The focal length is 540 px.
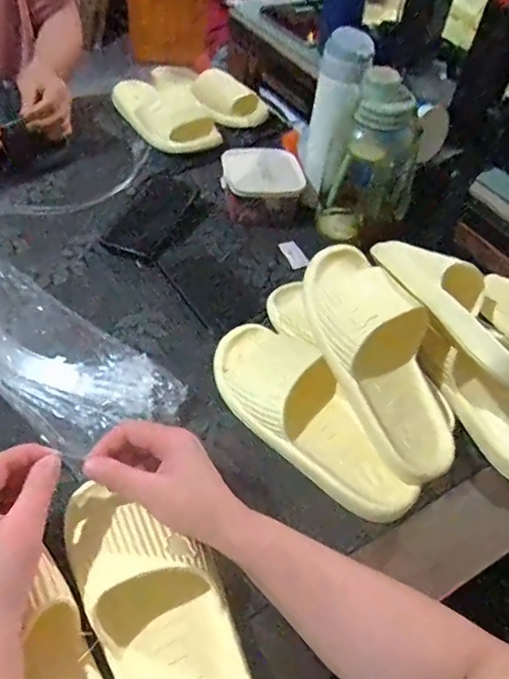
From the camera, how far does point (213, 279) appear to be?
714 mm

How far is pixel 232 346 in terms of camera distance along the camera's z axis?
1.936ft

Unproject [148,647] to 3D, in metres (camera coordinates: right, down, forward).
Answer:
(-0.078, 0.229, 0.388)

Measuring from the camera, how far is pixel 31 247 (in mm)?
698

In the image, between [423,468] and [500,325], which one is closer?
[423,468]

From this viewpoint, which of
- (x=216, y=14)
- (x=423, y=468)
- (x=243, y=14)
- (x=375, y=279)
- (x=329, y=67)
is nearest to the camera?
(x=423, y=468)

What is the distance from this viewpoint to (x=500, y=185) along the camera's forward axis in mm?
720

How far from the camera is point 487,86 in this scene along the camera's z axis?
788 millimetres

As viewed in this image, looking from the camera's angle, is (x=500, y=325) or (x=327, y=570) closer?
(x=327, y=570)

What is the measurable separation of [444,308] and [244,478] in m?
0.244

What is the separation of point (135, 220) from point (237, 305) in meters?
0.211

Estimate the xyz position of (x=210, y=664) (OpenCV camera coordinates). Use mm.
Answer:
(-32, 240, 386)

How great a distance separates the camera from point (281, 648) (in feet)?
1.391

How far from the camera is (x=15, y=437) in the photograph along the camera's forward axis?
0.501 meters

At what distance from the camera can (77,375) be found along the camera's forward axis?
554 millimetres

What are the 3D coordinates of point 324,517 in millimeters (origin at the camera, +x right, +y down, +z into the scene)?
(65, 166, 495)

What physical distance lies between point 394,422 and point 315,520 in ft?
0.382

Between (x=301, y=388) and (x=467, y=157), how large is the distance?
0.461 metres

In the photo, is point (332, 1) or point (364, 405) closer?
point (364, 405)

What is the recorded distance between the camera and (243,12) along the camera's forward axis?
42.88 inches

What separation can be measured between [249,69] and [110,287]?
2.384 feet

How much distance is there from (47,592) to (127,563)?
0.057m

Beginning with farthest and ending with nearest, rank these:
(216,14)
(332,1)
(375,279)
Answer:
(216,14), (332,1), (375,279)
